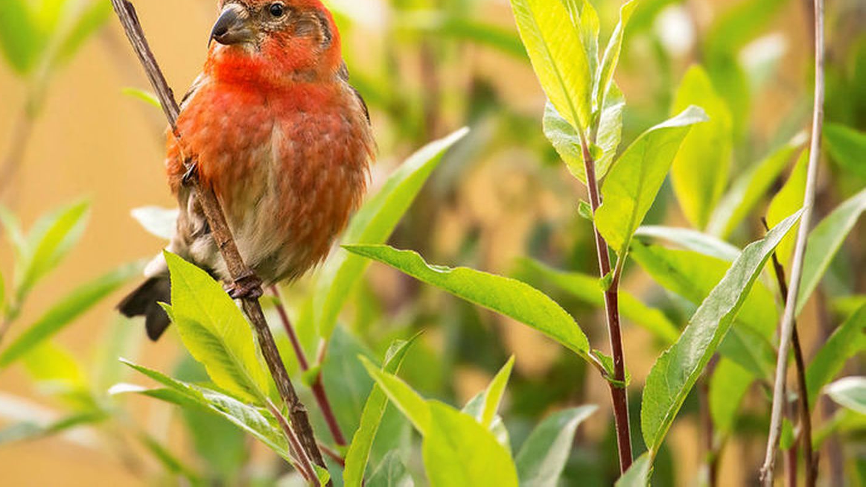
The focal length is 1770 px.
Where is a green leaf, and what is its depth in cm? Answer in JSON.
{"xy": [489, 294], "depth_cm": 48.3}
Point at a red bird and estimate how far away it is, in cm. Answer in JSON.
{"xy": [264, 139], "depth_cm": 63.8}
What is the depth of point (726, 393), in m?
0.598
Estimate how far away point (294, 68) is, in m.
0.645
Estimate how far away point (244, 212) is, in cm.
64.7
